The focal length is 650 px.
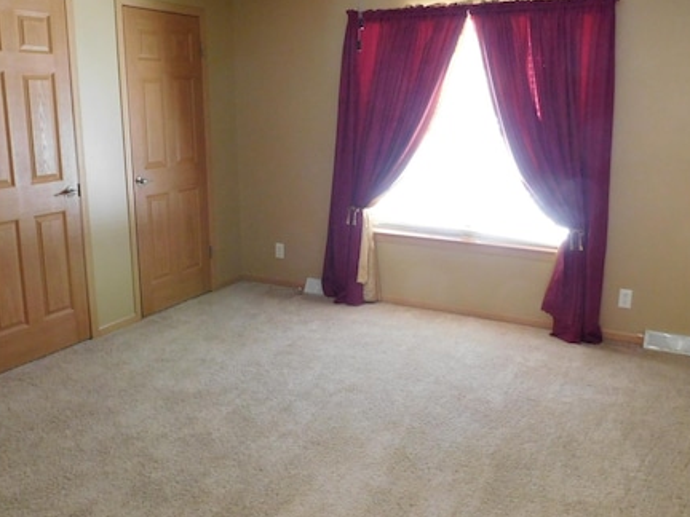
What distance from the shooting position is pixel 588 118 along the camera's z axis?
3.92 meters

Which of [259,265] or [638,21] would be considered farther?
[259,265]

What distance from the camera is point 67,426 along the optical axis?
3017mm

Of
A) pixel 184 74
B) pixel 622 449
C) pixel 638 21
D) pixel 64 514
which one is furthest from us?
pixel 184 74

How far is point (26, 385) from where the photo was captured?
3.44 meters

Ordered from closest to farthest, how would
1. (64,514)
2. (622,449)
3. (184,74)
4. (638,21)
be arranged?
1. (64,514)
2. (622,449)
3. (638,21)
4. (184,74)

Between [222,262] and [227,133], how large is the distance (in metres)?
1.04

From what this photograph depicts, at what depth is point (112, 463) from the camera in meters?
2.72

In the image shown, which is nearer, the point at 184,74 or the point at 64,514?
the point at 64,514

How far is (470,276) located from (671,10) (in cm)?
201

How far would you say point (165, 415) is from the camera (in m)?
3.13

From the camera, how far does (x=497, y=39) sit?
406 centimetres

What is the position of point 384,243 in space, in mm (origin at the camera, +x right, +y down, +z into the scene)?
(286, -114, 4778)

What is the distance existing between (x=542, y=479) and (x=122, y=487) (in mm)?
1688

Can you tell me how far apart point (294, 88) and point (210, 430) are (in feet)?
9.26

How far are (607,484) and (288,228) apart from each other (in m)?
3.16

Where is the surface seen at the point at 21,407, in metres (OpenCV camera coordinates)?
(-1.62, 0.74, 3.19)

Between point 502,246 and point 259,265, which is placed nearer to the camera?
point 502,246

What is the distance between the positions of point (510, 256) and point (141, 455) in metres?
2.70

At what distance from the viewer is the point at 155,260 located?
456cm

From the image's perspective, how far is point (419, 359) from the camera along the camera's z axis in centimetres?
383

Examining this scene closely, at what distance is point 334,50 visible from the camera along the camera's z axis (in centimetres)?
467

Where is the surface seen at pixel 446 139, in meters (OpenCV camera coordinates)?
(0.69, -0.82, 4.42)
